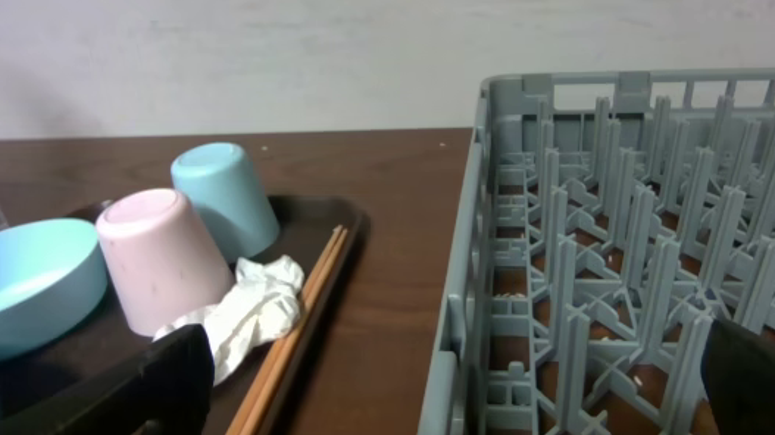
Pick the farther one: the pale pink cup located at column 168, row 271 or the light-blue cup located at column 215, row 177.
The light-blue cup, by depth.
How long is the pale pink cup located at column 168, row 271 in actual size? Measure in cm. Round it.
Roughly 9 centimeters at its longest.
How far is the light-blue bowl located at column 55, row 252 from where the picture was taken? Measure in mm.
Maybe 383 millimeters.
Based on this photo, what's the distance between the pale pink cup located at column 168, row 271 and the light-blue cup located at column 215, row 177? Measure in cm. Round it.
About 8 centimeters apart.
